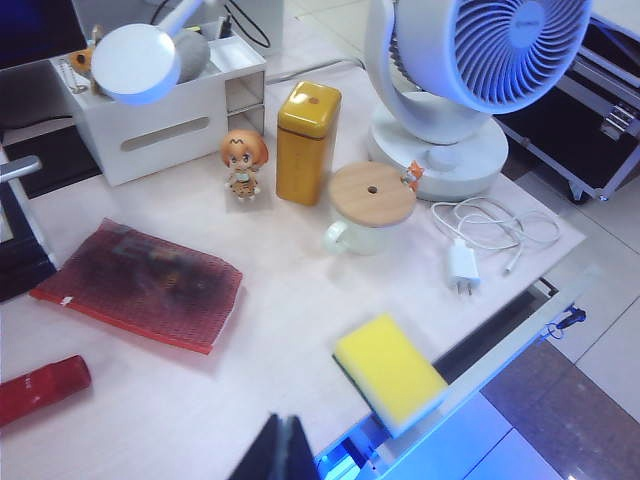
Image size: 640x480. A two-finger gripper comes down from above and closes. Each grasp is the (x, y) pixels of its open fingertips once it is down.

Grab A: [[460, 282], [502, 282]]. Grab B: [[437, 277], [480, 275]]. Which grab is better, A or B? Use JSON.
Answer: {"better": "B", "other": "finger_hits_object"}

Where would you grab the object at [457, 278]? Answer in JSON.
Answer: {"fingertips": [[429, 265], [485, 270]]}

